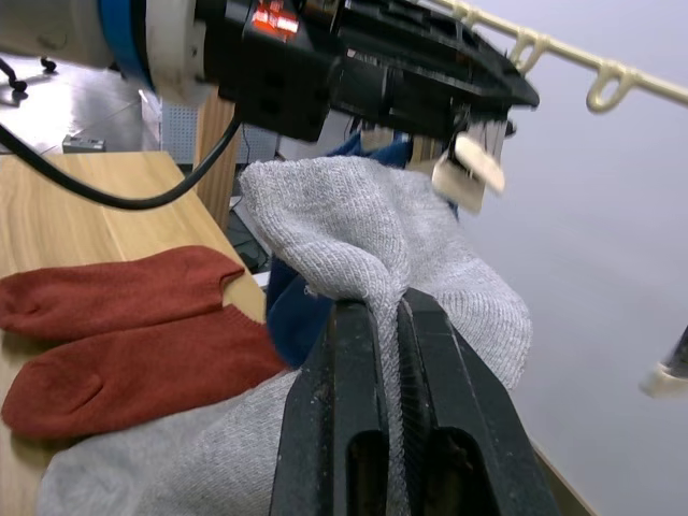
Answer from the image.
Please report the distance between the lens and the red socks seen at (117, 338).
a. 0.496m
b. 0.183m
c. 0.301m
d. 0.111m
c. 0.301m

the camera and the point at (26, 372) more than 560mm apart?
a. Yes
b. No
b. No

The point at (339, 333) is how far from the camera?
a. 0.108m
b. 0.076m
b. 0.076m

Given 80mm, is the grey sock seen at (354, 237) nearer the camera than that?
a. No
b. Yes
a. No

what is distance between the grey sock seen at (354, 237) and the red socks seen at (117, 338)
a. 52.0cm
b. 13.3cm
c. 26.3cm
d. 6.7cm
c. 26.3cm

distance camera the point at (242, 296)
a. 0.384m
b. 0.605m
a. 0.384m

